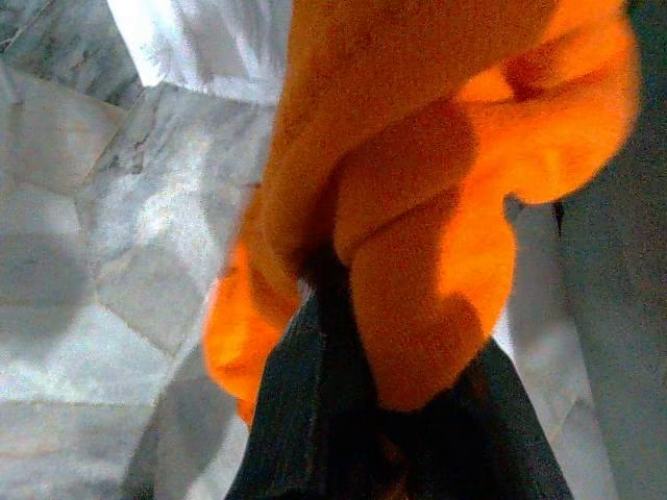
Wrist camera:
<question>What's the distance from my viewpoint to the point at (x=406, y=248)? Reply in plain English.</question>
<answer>About 6.0 centimeters from the camera.</answer>
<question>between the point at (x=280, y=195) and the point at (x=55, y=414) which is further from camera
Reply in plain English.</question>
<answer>It's the point at (x=55, y=414).</answer>
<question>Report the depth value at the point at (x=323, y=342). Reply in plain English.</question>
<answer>About 6.0 centimeters.</answer>
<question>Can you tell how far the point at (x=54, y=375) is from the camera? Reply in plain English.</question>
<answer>It's 64.6 centimeters away.</answer>
